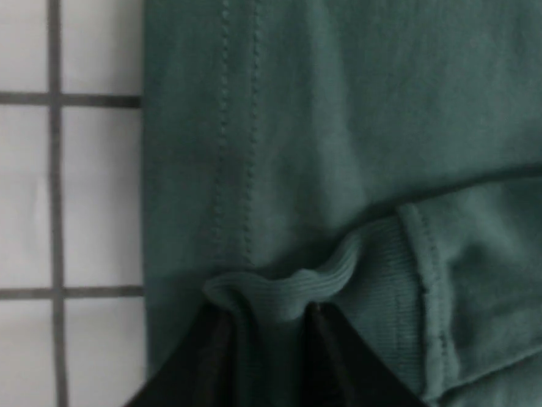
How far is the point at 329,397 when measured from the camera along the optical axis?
8.3 centimetres

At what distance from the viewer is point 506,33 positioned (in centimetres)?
11.6

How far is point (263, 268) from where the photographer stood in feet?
0.373

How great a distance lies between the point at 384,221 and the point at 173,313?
48 millimetres

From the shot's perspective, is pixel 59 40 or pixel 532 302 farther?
pixel 532 302

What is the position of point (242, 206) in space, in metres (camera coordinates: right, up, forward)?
(-0.006, -0.001, 0.111)

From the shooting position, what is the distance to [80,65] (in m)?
0.107

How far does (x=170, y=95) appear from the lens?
4.23 inches

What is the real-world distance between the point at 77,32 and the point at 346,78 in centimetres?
5.4

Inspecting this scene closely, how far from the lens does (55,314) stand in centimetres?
11.7

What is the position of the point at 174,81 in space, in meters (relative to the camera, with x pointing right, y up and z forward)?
(-0.019, 0.024, 0.107)

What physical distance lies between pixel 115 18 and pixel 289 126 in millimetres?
40

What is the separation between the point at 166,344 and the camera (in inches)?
4.55

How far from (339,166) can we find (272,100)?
0.019 m

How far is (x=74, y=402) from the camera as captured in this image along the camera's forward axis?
122 millimetres

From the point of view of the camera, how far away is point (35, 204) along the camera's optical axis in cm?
11.2

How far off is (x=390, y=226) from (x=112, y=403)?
0.240 ft

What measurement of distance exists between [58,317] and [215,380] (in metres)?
0.051

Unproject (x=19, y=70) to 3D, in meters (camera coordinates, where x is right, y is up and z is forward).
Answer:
(-0.049, 0.026, 0.106)
